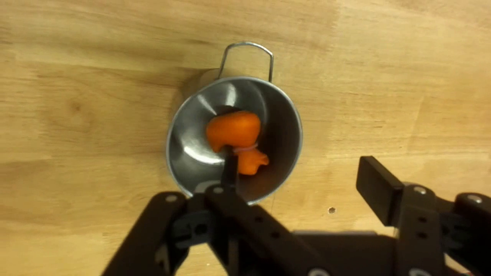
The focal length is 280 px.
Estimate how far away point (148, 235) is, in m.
0.092
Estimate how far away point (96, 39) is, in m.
0.201
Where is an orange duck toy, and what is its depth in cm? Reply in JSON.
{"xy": [234, 127], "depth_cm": 21.5}
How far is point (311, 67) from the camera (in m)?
0.256
